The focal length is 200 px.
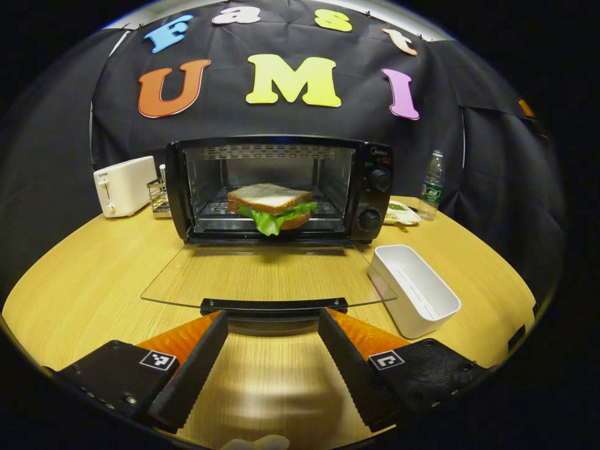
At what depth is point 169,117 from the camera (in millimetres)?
473

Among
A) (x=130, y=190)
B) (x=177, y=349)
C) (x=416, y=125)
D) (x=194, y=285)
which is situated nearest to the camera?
(x=177, y=349)

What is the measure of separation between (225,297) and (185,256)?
0.398ft

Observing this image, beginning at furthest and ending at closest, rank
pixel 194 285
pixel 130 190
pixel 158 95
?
pixel 158 95 > pixel 130 190 > pixel 194 285

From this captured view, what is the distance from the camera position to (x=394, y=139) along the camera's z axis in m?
0.645

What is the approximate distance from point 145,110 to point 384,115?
88.2 centimetres

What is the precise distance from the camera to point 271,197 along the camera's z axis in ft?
0.958

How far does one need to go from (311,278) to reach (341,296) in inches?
2.04

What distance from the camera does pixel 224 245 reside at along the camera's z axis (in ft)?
1.042

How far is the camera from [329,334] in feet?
0.380

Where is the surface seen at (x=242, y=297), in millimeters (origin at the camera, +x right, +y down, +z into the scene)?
(-68, 100, 217)

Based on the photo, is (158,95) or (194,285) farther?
(158,95)

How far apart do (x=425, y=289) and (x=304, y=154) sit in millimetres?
289

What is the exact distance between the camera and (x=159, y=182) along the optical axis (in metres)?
0.363

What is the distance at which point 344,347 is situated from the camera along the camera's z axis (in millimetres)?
90

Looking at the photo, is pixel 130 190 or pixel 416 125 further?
pixel 416 125

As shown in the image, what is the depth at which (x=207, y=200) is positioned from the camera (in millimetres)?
343

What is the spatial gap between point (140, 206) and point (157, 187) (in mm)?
128

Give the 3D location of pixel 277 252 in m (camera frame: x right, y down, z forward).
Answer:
(-0.035, 0.049, 0.315)

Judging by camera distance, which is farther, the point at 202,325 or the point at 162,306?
the point at 162,306

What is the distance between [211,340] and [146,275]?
21.1 centimetres

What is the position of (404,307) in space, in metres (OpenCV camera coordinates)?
(0.113, 0.095, 0.171)

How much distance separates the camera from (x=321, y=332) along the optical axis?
0.426ft
